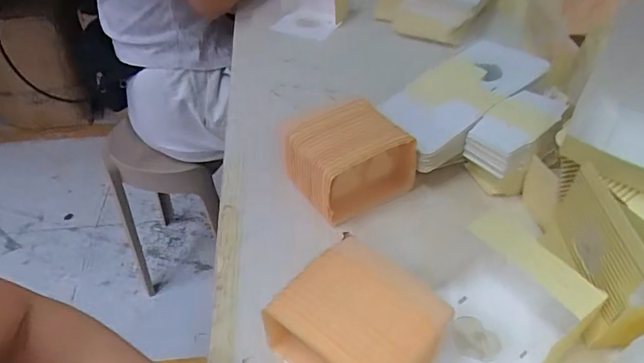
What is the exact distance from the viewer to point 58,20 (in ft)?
5.161

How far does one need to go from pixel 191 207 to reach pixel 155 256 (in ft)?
0.616

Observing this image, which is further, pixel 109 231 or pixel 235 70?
pixel 109 231

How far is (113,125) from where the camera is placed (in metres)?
1.723

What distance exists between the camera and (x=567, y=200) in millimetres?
357

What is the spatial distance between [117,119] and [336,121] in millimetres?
1522

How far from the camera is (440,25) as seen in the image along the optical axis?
76.0 centimetres

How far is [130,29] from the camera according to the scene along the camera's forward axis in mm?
774

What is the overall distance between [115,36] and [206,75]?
163 mm

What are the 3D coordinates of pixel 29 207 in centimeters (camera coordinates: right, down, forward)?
(-93.2, 8.2, 145.2)

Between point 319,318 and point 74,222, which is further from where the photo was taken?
point 74,222

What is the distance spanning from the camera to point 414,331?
286 mm

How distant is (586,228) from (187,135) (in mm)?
716

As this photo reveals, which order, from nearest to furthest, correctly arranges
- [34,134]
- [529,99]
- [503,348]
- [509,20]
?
1. [503,348]
2. [529,99]
3. [509,20]
4. [34,134]

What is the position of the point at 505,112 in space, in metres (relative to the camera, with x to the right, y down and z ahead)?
(0.184, -0.069, 0.455)

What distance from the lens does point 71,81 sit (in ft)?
5.516

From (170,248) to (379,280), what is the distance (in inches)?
45.12

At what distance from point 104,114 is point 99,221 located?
516mm

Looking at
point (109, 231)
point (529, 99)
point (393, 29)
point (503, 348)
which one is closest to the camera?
point (503, 348)

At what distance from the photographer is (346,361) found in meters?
0.271

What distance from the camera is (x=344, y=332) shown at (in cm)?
28.3

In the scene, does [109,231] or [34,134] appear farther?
[34,134]

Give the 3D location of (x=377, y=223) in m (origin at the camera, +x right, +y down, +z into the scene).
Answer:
(0.053, 0.040, 0.432)
